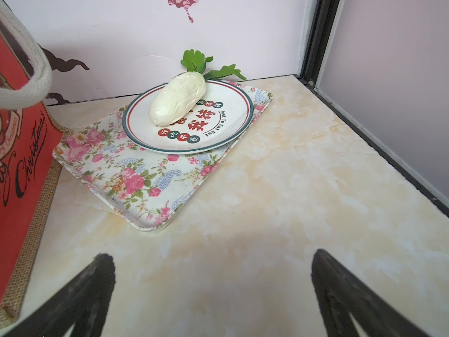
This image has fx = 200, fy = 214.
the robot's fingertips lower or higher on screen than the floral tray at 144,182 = lower
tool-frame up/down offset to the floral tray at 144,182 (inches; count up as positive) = -2.3
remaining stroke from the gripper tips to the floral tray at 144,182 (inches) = 5.6
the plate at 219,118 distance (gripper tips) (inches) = 9.9
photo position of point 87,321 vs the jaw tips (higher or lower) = lower
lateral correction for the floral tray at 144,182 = left
